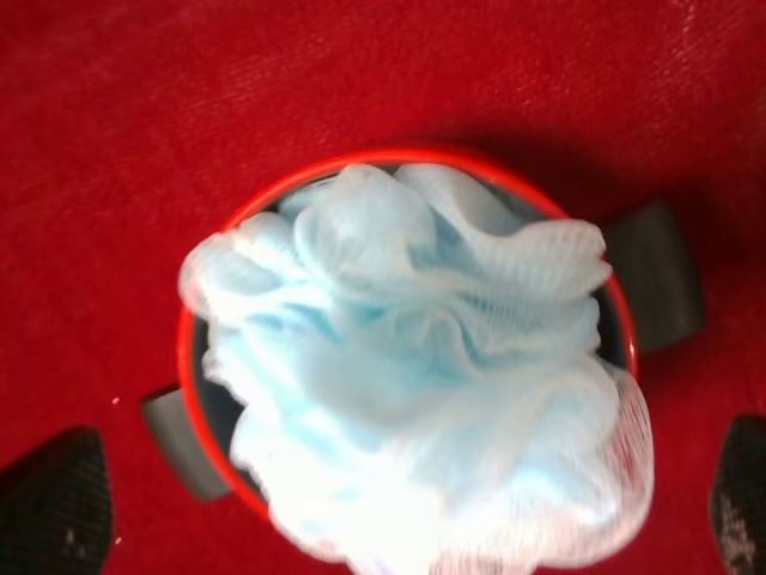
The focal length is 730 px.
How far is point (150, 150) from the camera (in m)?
0.29
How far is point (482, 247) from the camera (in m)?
0.19
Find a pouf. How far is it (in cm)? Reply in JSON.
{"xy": [419, 383], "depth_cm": 18.2}
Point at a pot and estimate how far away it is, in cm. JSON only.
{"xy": [395, 157], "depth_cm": 20.9}
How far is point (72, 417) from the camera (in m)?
0.33
